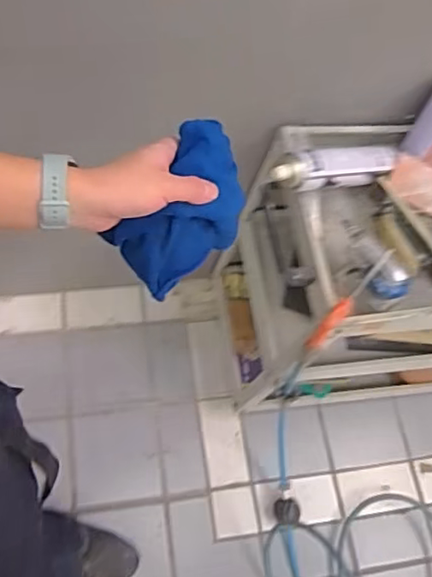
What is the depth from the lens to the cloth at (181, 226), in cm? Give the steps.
Edges: (229, 138), (131, 270)
Real span across the line of sight ≈ 16.4 cm
Apparent span = √((229 - 131)² + (270 - 138)²) = 164 px
Focal length ≈ 590 px
Depth = focal length × real span / apparent span = 590 × 16.4 / 164 = 59.0 cm
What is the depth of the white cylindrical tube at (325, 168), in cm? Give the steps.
Edges: (269, 173), (396, 161)
Real span across the line of sight ≈ 20.9 cm
Apparent span = √((396 - 269)² + (173 - 161)²) = 128 px
Depth = focal length × real span / apparent span = 590 × 20.9 / 128 = 96.3 cm
